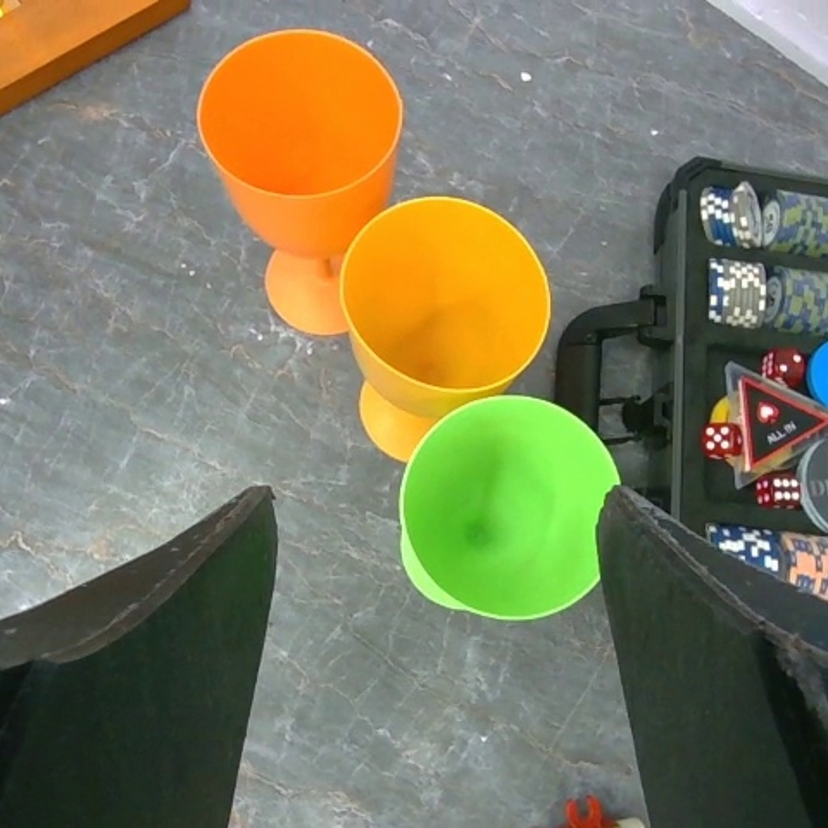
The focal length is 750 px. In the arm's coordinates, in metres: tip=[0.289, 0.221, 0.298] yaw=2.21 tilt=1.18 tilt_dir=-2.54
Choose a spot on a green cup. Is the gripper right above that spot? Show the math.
Green cup: at (511, 475)
Going straight down, the gripper lands at: (397, 591)
Error right in the picture ≈ 0.049 m
Error up in the picture ≈ 0.048 m
Picture right, in the arm's axes = (cos(yaw), sin(yaw)) = (cos(2.21), sin(2.21)) = (-0.597, 0.803)
Picture up, in the arm's axes = (-sin(yaw), cos(yaw)) = (-0.803, -0.597)
Move = error right × picture right + error up × picture up = 0.049 × (-0.597, 0.803) + 0.048 × (-0.803, -0.597) = (-0.068, 0.011) m
New position = tip + move = (0.289, 0.221) + (-0.068, 0.011) = (0.221, 0.232) m
Distance to move = √((-0.068)² + 0.011²) = 0.069 m
Lined up (within 0.02 m)? 0.069 ≥ 0.02, so no
